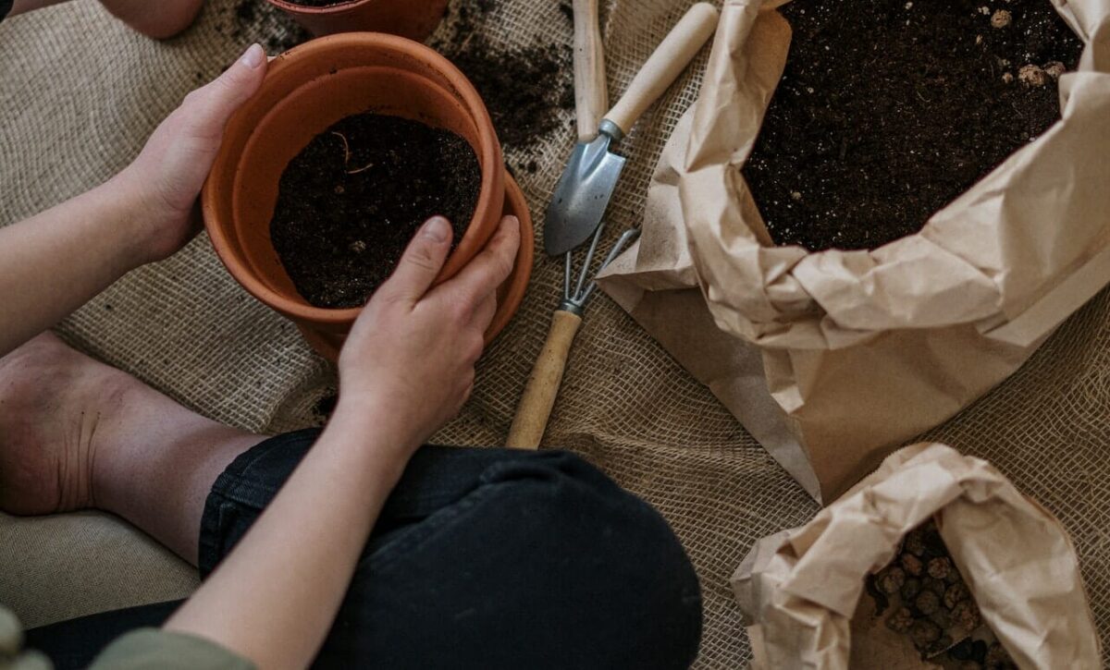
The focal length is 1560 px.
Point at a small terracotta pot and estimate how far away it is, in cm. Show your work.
Location: (307, 115)
Endpoints: (203, 211), (487, 114)
Size in the image = √((487 − 203)² + (211 − 114)²) = 300 px
Actual size ≈ 20.2 cm
Depth = focal length × actual size / size in the image = 1560 × 20.2 / 300 = 105.0 cm
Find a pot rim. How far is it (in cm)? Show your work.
Location: (310, 51)
Endpoints: (254, 295), (443, 55)
Size in the image = √((443 − 254)² + (295 − 55)²) = 305 px
Actual size ≈ 19.8 cm
Depth = focal length × actual size / size in the image = 1560 × 19.8 / 305 = 101.3 cm
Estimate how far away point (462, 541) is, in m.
0.94
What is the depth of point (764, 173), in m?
1.04
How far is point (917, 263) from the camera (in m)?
0.92
